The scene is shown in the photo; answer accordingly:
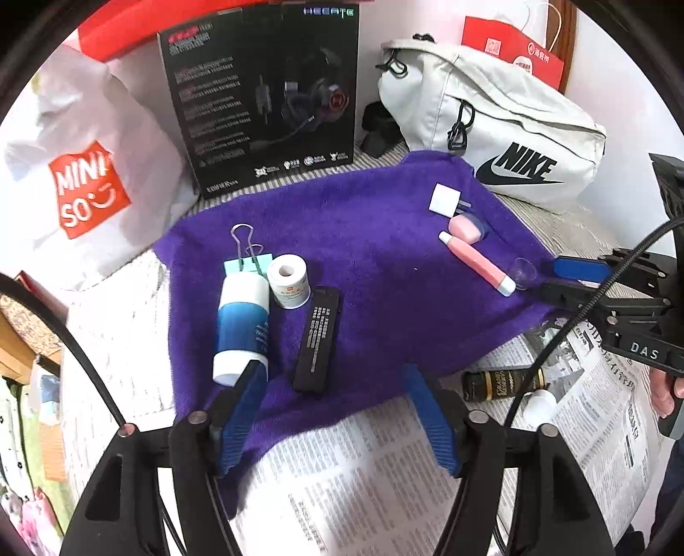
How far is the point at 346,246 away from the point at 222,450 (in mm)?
201

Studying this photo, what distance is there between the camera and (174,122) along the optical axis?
0.661 ft

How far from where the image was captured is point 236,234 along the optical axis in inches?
9.26

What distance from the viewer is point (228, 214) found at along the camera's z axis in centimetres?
22.8

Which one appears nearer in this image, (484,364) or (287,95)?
(484,364)

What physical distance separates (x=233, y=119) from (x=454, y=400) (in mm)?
313

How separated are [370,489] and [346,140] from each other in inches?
14.45

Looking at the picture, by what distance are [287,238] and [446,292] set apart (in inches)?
6.03

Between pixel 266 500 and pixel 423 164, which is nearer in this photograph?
pixel 266 500

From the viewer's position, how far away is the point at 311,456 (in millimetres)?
147

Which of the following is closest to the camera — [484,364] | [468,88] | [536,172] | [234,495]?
[234,495]

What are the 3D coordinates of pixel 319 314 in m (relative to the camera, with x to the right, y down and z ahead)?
(-0.013, 0.013, 0.186)

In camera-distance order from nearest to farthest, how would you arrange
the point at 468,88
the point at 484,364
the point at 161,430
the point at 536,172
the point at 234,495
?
the point at 161,430
the point at 234,495
the point at 484,364
the point at 468,88
the point at 536,172

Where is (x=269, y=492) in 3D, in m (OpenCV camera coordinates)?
(-0.045, 0.127, 0.131)

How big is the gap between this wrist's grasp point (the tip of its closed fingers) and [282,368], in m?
0.06

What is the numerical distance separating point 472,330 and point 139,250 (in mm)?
352

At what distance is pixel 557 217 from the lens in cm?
29.4

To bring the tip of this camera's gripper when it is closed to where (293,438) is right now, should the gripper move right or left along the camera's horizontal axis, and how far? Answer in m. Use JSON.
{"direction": "left", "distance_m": 0.029}

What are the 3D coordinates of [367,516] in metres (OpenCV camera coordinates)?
(0.019, 0.139, 0.123)

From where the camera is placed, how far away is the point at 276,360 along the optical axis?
176mm

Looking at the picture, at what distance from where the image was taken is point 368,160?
34.4cm

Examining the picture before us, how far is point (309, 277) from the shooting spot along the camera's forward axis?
0.714 ft

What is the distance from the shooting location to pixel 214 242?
226 mm

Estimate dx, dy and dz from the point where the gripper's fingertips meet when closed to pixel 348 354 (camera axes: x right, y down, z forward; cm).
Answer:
(0.7, 0.5, 5.0)

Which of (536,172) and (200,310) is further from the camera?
(536,172)

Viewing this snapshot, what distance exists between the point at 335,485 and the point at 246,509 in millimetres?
63

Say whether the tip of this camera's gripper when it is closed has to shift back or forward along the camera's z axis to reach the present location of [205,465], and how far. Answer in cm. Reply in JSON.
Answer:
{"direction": "back", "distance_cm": 7.5}
